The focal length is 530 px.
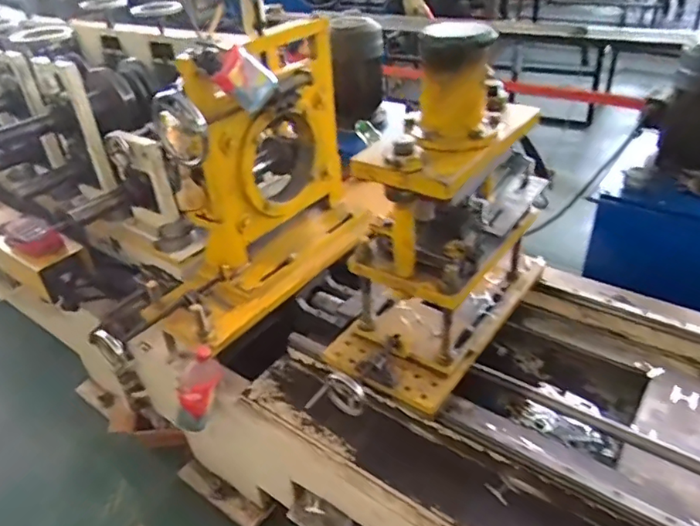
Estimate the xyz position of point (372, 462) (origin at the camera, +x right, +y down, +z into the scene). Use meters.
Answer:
(0.046, 0.409, 1.091)

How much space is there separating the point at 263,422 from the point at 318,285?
0.438 meters

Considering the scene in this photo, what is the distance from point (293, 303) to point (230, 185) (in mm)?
337

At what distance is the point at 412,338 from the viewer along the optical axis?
1.232 metres

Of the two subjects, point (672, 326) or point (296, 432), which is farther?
point (672, 326)

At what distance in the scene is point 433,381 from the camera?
111.8cm

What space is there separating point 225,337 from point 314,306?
30.4cm

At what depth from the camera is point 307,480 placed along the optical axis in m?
1.183

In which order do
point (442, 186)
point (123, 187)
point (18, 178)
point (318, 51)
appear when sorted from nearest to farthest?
point (442, 186)
point (318, 51)
point (123, 187)
point (18, 178)

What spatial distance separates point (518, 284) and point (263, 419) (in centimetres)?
72.6

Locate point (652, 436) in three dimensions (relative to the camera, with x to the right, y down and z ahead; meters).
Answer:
(0.587, 0.338, 1.045)

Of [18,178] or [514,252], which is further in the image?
[18,178]

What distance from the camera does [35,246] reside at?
1.370 meters

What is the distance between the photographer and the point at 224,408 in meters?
1.335

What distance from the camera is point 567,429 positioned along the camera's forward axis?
1223mm

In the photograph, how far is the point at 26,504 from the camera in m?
1.642

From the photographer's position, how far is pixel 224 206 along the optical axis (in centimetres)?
133.6

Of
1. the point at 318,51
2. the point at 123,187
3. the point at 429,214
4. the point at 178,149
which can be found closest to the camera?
the point at 429,214

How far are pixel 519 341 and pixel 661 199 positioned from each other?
0.686 metres

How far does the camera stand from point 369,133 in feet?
7.083

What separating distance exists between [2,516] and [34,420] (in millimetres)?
347

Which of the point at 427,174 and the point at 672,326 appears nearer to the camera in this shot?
the point at 427,174

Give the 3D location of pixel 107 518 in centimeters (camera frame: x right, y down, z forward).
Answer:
(-73.2, 77.2, 158.7)
